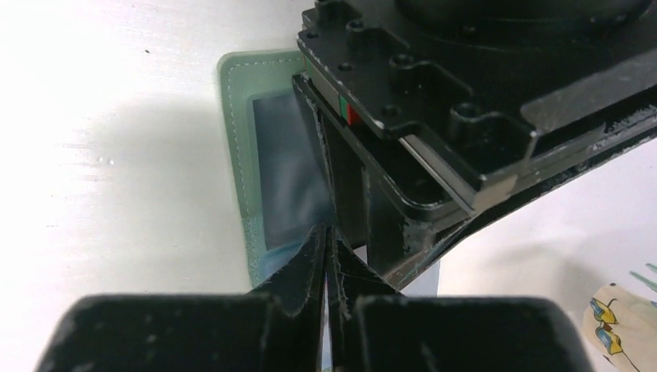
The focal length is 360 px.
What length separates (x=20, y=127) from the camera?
0.317 ft

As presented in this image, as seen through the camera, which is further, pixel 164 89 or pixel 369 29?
pixel 164 89

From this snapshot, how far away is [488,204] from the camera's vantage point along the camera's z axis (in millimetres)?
66

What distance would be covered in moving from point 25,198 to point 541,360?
128mm

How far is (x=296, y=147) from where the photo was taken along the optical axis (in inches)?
5.35

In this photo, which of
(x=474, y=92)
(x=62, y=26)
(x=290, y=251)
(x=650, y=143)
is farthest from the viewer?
(x=650, y=143)

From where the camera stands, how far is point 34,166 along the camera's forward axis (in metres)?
0.10

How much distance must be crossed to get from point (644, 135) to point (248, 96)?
0.377 ft

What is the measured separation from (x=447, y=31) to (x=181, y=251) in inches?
4.35

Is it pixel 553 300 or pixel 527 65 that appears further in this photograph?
pixel 553 300

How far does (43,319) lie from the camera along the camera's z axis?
11.4 centimetres

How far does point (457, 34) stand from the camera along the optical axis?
0.243ft

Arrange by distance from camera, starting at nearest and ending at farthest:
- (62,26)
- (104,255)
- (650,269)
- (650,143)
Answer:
1. (62,26)
2. (104,255)
3. (650,143)
4. (650,269)

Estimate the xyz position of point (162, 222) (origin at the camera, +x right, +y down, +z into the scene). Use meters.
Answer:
(-0.057, 0.013, 0.122)

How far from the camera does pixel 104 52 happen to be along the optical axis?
0.10 metres

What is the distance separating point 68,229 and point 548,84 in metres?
0.13

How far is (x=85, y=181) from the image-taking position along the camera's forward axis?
0.11m

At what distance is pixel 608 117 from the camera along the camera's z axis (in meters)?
0.08

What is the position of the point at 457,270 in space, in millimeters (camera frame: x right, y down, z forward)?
(77, 51, 212)

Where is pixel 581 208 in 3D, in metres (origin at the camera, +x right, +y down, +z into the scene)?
(0.190, 0.017, 0.263)

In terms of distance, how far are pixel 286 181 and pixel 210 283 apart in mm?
50
